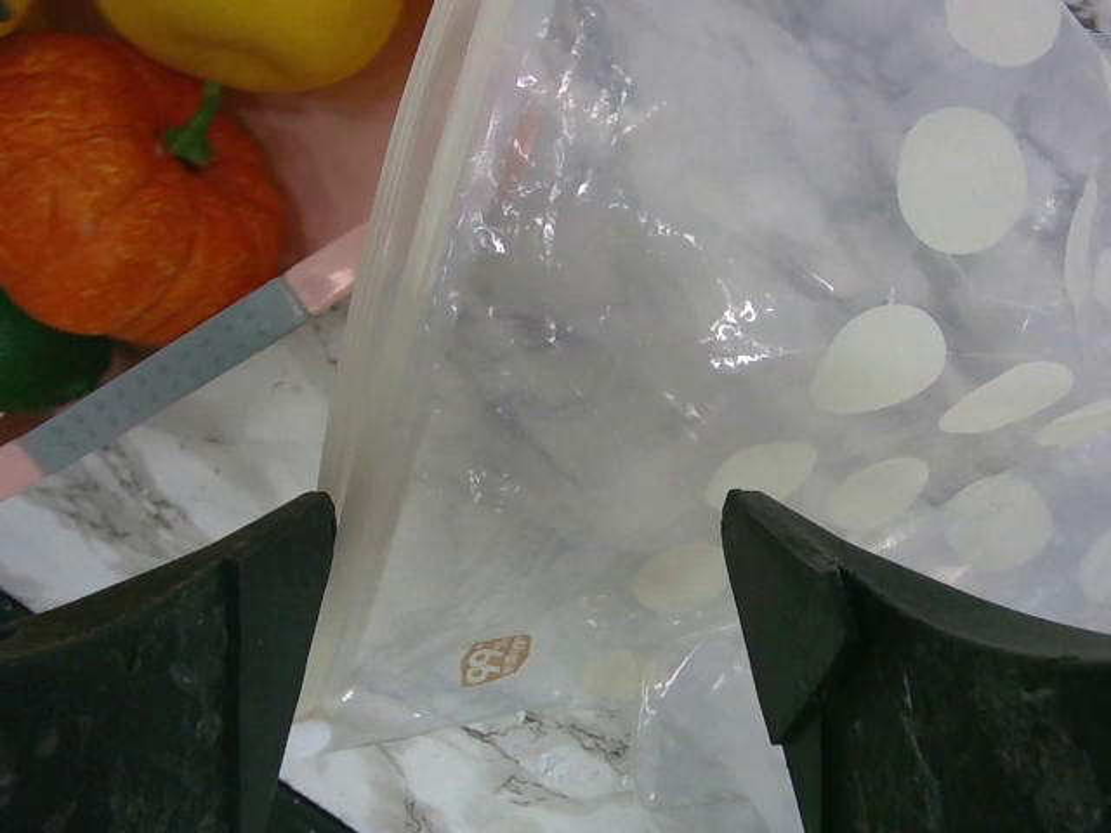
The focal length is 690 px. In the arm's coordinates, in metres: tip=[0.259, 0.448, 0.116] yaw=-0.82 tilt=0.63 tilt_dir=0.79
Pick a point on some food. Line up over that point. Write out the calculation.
Food: at (47, 365)
Going straight down, the gripper lands at: (541, 405)
Error right in the image ≈ -0.142 m
Error up in the image ≈ 0.022 m
Image right, in the arm's axes = (cos(yaw), sin(yaw)) = (cos(-0.82), sin(-0.82)) = (0.682, -0.731)
Image up, in the arm's axes = (-sin(yaw), cos(yaw)) = (0.731, 0.682)
Move = error right · image right + error up · image up = -0.142 · (0.682, -0.731) + 0.022 · (0.731, 0.682) = (-0.081, 0.119) m
Goal = tip + move = (0.259, 0.448) + (-0.081, 0.119) = (0.178, 0.567) m
Distance to move = √((-0.081)² + 0.119²) = 0.144 m
Lined up already (within 0.02 m)? 0.144 ≥ 0.02, so no
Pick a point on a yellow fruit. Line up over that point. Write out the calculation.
Yellow fruit: at (245, 44)
Going straight down, the gripper lands at: (541, 405)
Error right in the image ≈ -0.065 m
Error up in the image ≈ 0.100 m
Image right, in the arm's axes = (cos(yaw), sin(yaw)) = (cos(-0.82), sin(-0.82)) = (0.682, -0.731)
Image up, in the arm's axes = (-sin(yaw), cos(yaw)) = (0.731, 0.682)
Move = error right · image right + error up · image up = -0.065 · (0.682, -0.731) + 0.100 · (0.731, 0.682) = (0.029, 0.116) m
Goal = tip + move = (0.259, 0.448) + (0.029, 0.116) = (0.288, 0.564) m
Distance to move = √(0.029² + 0.116²) = 0.120 m
Lined up already (within 0.02 m)? 0.120 ≥ 0.02, so no
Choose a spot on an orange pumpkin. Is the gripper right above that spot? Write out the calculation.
Orange pumpkin: at (129, 242)
Going straight down, the gripper lands at: (541, 405)
Error right in the image ≈ -0.093 m
Error up in the image ≈ 0.055 m
Image right, in the arm's axes = (cos(yaw), sin(yaw)) = (cos(-0.82), sin(-0.82)) = (0.682, -0.731)
Image up, in the arm's axes = (-sin(yaw), cos(yaw)) = (0.731, 0.682)
Move = error right · image right + error up · image up = -0.093 · (0.682, -0.731) + 0.055 · (0.731, 0.682) = (-0.023, 0.105) m
Goal = tip + move = (0.259, 0.448) + (-0.023, 0.105) = (0.236, 0.553) m
Distance to move = √((-0.023)² + 0.105²) = 0.107 m
Lined up (within 0.02 m)? 0.107 ≥ 0.02, so no
